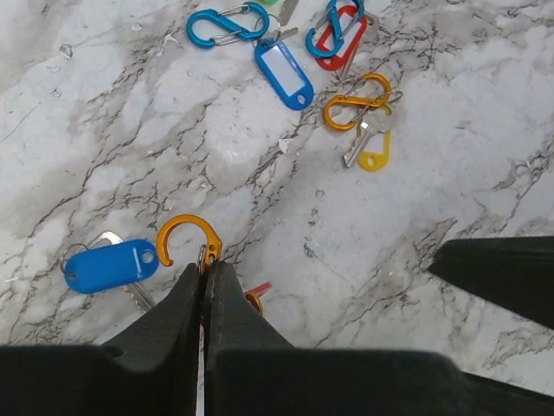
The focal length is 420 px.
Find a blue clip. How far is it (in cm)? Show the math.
Pixel: (237, 32)
Opposite edges: (186, 33), (268, 16)
Span in the image = √((268 − 186)² + (33 − 16)²) = 84 px
True span ≈ 5.2 cm
Depth = focal length × true span ÷ span in the image = 420 × 5.2 ÷ 84 = 26.0 cm
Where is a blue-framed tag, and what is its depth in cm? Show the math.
Pixel: (275, 60)
Opposite edges: (261, 40), (307, 106)
Span in the image = √((307 − 261)² + (106 − 40)²) = 80 px
True span ≈ 4.9 cm
Depth = focal length × true span ÷ span in the image = 420 × 4.9 ÷ 80 = 25.7 cm
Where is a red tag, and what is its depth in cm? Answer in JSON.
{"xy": [329, 64], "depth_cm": 26.5}
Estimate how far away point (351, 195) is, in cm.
26.3
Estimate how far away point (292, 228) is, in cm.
25.1
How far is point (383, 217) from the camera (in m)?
0.267
